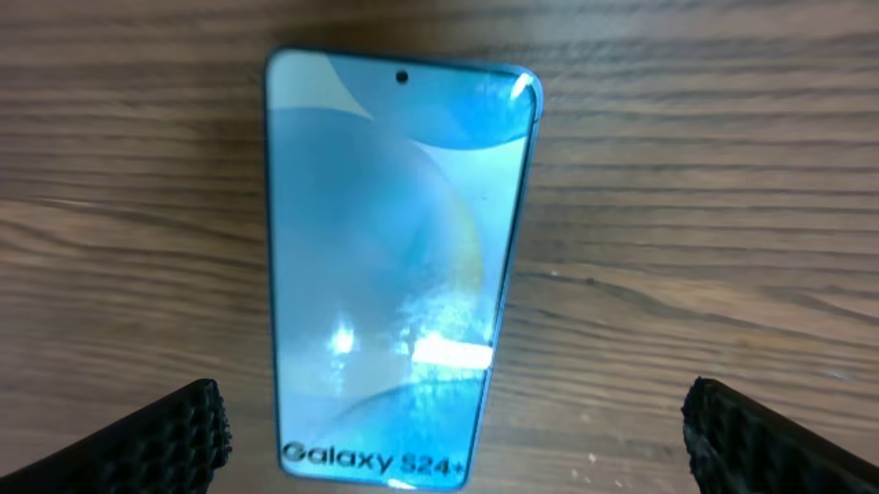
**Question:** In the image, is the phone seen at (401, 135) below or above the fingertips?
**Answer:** Above

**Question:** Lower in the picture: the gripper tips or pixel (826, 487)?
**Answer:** Pixel (826, 487)

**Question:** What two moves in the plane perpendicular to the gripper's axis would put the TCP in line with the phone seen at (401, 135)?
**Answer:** 1.0cm to the left; 4.6cm up

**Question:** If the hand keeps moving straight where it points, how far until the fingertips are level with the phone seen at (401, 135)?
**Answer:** Roughly 5.3cm

